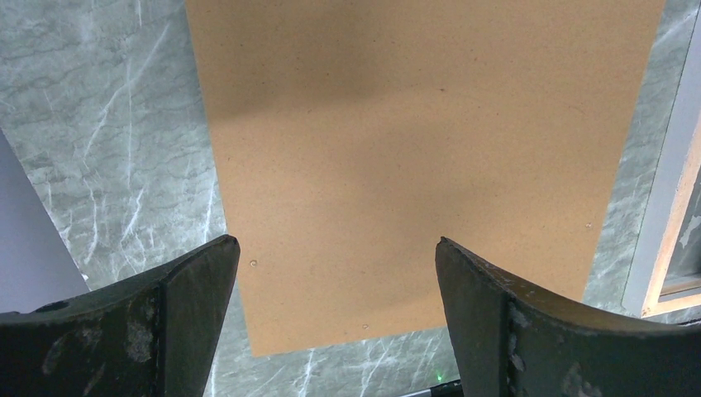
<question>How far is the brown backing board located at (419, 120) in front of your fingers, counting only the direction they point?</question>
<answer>That'd be 4.5 in.</answer>
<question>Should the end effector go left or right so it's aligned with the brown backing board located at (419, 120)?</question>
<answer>Right, that's it.</answer>
